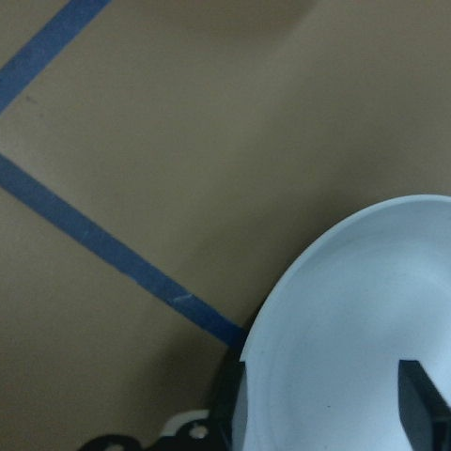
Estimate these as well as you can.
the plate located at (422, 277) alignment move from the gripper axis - 61 mm to the right, then 20 mm up
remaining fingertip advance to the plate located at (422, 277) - 84 mm
